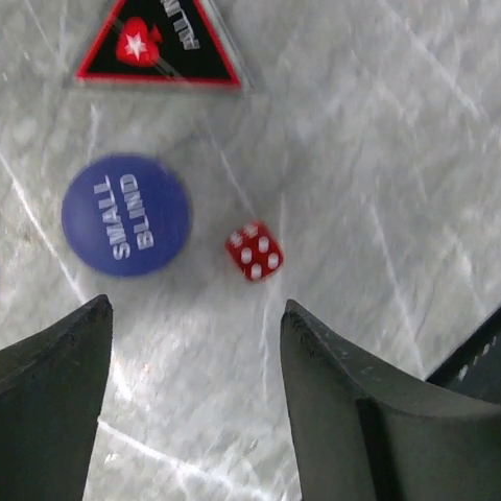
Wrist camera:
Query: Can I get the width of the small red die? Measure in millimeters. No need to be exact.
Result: 18 mm.
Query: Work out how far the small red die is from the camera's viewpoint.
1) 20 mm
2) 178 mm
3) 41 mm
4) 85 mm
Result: 2) 178 mm
